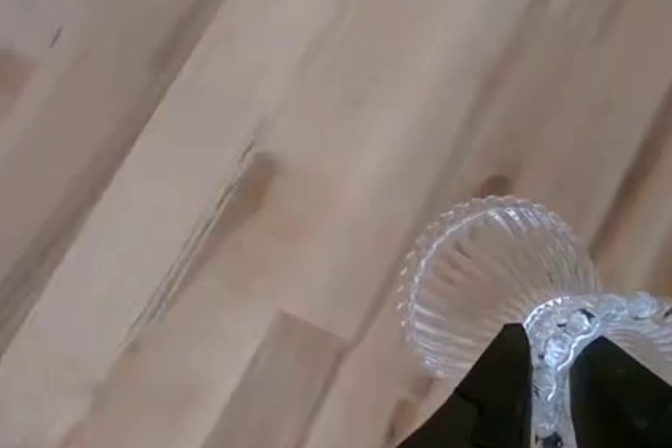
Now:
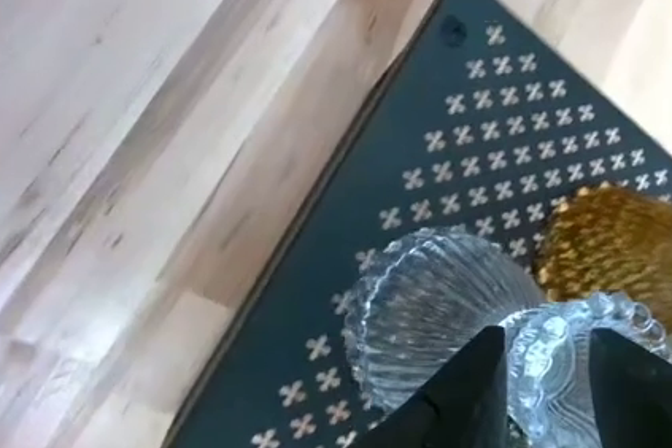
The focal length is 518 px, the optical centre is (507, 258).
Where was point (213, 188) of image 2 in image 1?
out of view
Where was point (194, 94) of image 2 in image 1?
[665, 144]
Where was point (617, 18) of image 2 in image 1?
out of view
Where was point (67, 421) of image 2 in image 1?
hidden
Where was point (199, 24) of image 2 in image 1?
[669, 83]
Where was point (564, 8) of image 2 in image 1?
out of view
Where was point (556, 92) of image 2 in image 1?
out of view
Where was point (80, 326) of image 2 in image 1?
hidden
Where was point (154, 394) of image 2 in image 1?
hidden
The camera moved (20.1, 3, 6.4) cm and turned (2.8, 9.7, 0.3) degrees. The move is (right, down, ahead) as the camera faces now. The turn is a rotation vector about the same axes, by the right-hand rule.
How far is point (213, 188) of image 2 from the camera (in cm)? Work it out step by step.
Match in image 1: out of view, so can't triangulate
Estimated depth ≈ 26.6 cm
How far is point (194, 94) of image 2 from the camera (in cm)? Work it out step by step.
Match in image 1: (665, 144)
Lens distortion: small
With the camera's turn undone = (665, 144) rotated by (-2.8, -9.7, -0.3) degrees = (571, 173)
Disparity in x = 571 − 194 = 377 px
Pixels from centre = 571 − 507 = 64 px
Depth = (focal length × move right − pixels from centre × move ahead) ÷ disparity = (518 × 20.1 − 64 × 6.4) ÷ 377 = (10411.8 − 409.6) ÷ 377 = 10002.2 ÷ 377 = 26.5 cm
